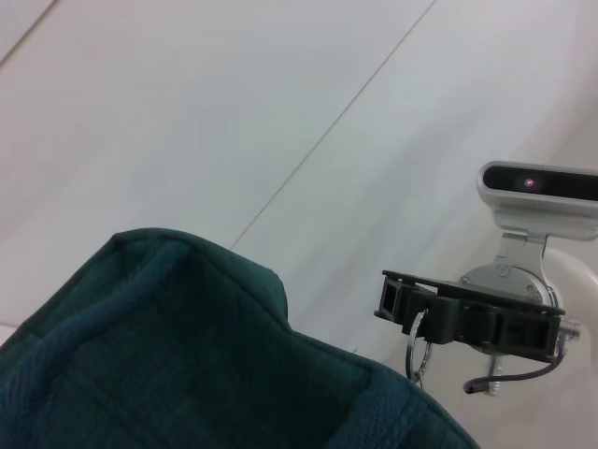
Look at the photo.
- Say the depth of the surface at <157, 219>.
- 56.5 cm
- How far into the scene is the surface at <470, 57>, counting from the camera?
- 83.8 cm
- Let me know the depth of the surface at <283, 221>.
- 73.6 cm
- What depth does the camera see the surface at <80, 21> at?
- 39.8 cm
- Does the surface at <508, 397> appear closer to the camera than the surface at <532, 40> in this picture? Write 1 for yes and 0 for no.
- 0
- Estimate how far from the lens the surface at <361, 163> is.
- 79.0 cm
